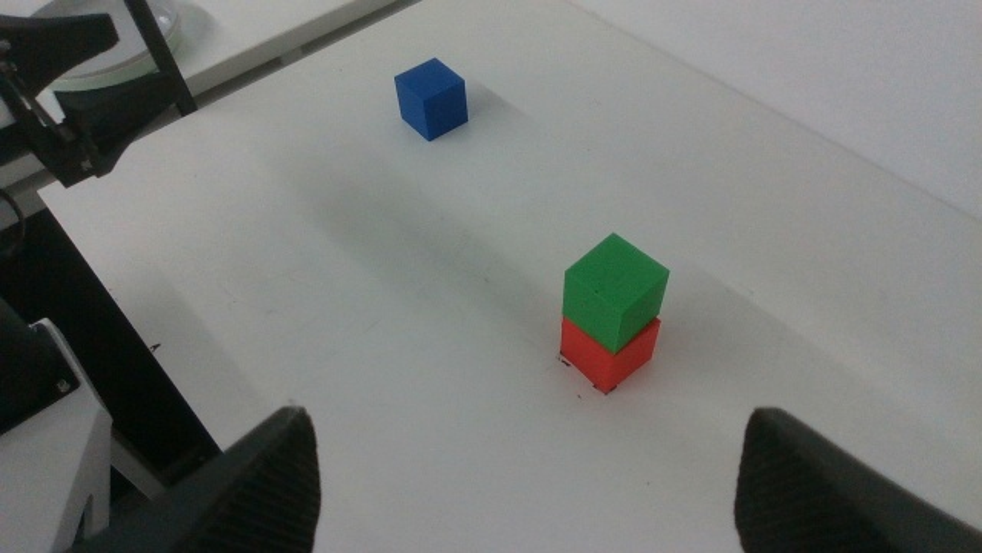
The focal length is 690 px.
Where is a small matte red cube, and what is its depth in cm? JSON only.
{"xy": [605, 367], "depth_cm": 49.2}
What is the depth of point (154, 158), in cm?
69.8
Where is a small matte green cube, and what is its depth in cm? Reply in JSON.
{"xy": [616, 278], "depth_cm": 44.7}
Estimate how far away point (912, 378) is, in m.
0.518
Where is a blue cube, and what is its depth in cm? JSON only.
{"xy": [431, 94], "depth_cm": 66.1}
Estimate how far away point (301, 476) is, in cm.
10.7
